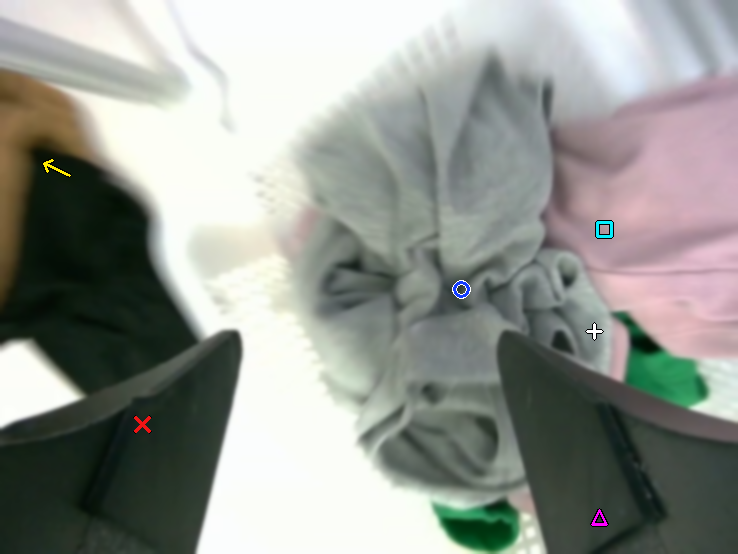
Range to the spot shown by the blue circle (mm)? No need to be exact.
225 millimetres
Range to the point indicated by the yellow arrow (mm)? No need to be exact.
352 millimetres
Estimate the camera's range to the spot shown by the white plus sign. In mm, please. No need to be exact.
230 millimetres
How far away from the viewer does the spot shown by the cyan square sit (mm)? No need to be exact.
209 millimetres
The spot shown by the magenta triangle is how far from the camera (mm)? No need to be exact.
85 millimetres
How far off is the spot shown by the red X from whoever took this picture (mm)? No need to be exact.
86 millimetres
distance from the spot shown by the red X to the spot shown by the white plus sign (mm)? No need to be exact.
213 millimetres
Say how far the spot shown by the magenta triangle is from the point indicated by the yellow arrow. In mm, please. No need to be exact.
427 millimetres
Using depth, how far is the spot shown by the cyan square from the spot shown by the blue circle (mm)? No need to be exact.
72 millimetres
